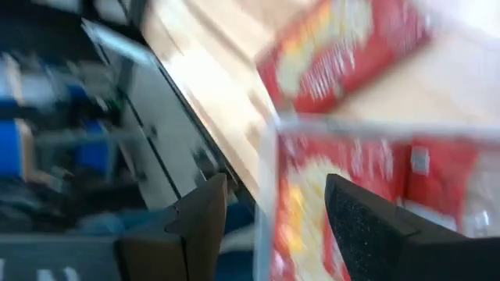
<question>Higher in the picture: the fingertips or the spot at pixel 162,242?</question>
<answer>The fingertips are higher in the picture.</answer>
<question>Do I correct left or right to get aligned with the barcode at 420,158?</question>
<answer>Looks like right.</answer>
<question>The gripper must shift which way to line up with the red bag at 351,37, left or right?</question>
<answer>Right for the red bag at 351,37.</answer>
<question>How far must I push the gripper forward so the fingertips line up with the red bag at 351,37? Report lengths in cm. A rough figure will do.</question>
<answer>I'd say 15 centimeters.</answer>
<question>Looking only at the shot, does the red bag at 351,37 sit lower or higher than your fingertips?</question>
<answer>The red bag at 351,37 is higher in the shot.</answer>
